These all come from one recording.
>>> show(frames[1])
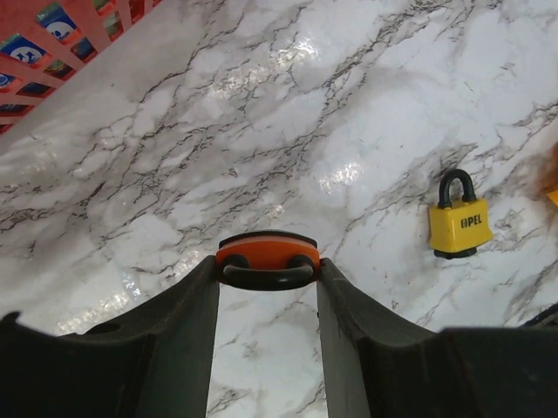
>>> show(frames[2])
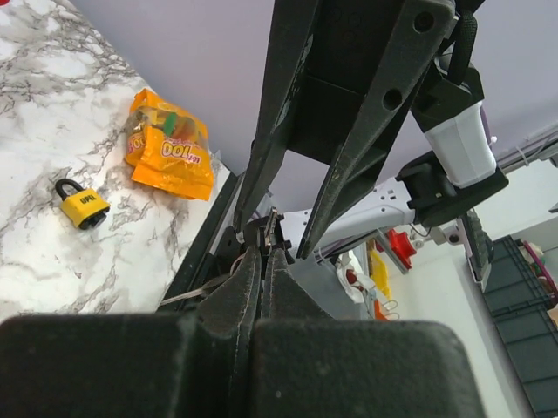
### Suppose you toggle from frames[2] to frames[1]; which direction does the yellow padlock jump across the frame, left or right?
Right.

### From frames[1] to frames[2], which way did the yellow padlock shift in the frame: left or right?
Left.

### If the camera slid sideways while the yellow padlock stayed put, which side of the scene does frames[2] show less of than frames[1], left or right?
Left.

